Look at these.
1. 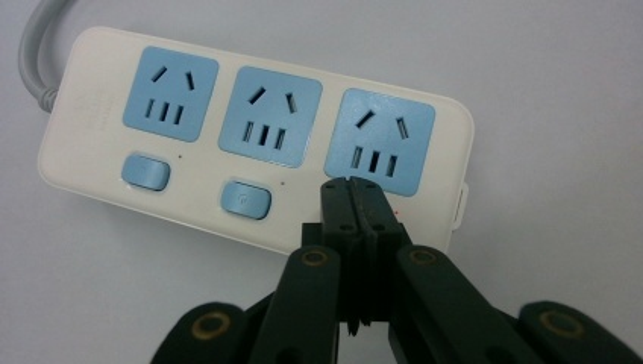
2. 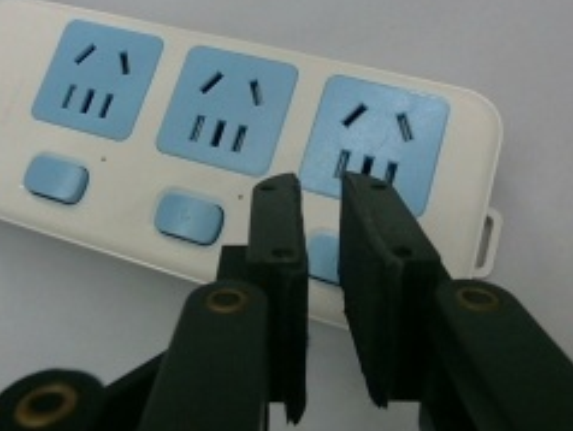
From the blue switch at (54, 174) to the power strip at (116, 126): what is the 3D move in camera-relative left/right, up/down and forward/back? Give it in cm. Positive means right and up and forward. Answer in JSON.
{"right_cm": 1.7, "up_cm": 1.4, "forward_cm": 0.2}
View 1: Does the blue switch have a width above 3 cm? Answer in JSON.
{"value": false}
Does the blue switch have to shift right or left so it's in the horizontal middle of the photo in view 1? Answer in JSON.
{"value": "right"}
